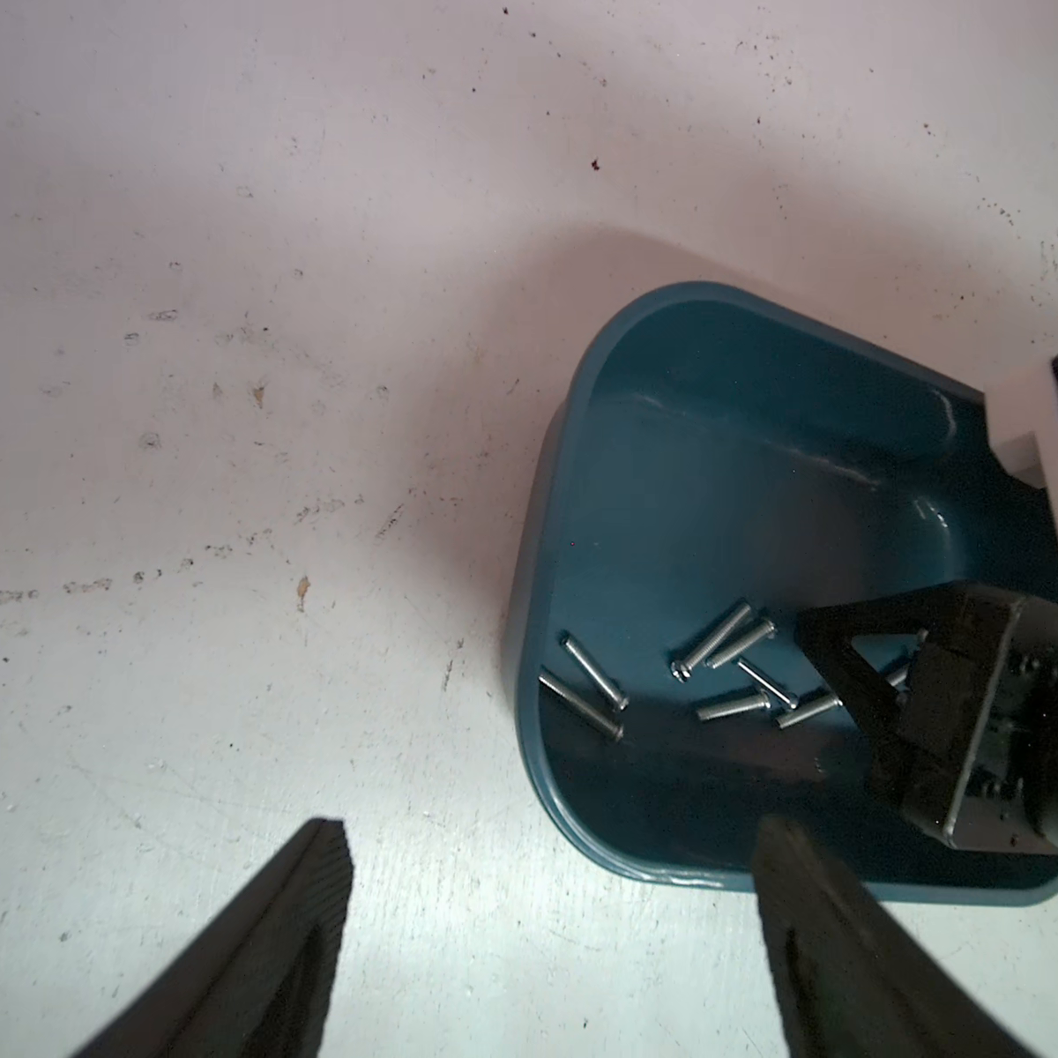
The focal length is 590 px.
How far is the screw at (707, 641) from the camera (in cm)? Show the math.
Actual size ≈ 4.4 cm
Edge pixels: (674, 675), (747, 603)
Apparent size = √((747 - 674)² + (675 - 603)²) = 103 px
Distance = focal length × actual size / apparent size = 590 × 4.4 / 103 = 25.2 cm
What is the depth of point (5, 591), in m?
0.172
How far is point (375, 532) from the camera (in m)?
0.207
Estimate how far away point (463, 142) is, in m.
0.225
